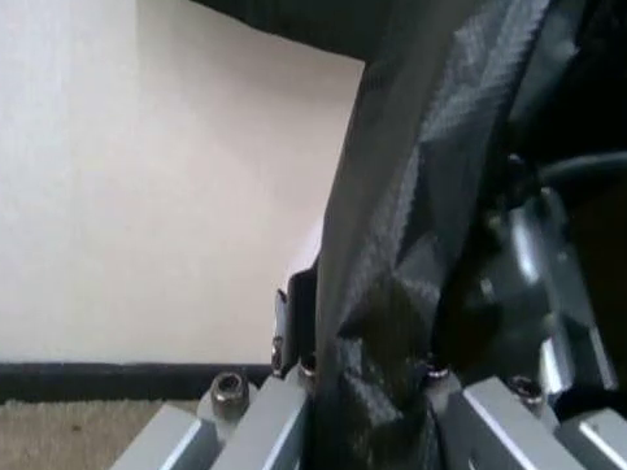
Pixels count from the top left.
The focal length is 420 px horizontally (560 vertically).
Q: Now find how far the spot at (271, 55) is from the spot at (186, 294). In centimetres, please. Leave out the unit.
A: 23
Q: Now find how far the spot at (284, 262) is from the spot at (210, 246). In centimetres, please. Leave out the unit.
A: 9
Q: Now find how far the spot at (99, 369) is from the spot at (235, 282). In centimetres, please. Leave out the unit.
A: 19
Q: How much more depth does the spot at (210, 246) have than the spot at (271, 55)? In centimetres, please. Leave out the unit.
A: 8
Q: Estimate the camera's range to the spot at (300, 70). In centimetres, please. Leave out the unit.
A: 40
Q: For this image, determine the depth of the spot at (235, 282). In centimetres, please. Leave out the unit.
A: 51
Q: Please tell me the depth of the spot at (284, 262) as seen from the camera. In centimetres, please. Leave out the unit.
A: 51
